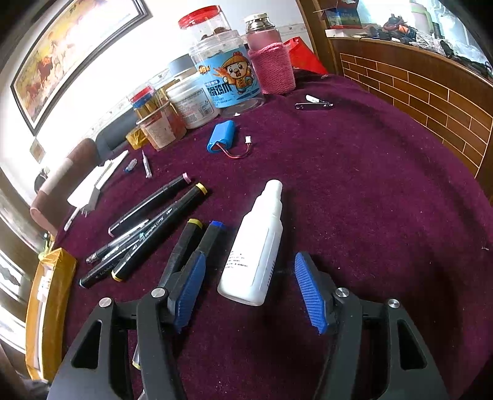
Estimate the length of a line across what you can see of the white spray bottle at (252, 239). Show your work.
Actual size ≈ 3.0 cm
Endpoints: (236, 234), (279, 248)
Size in pixels = √((279 − 236)² + (248 − 234)²) = 45 px
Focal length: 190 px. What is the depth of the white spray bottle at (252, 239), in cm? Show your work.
Distance from the camera = focal length × actual size / size in pixels = 190 × 3.0 / 45 = 12.7 cm
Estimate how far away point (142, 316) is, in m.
0.057
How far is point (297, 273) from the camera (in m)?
0.110
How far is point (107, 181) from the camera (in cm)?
40.8
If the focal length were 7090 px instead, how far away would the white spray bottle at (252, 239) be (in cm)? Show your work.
Distance from the camera = focal length × actual size / size in pixels = 7090 × 3.0 / 45 = 472.7 cm
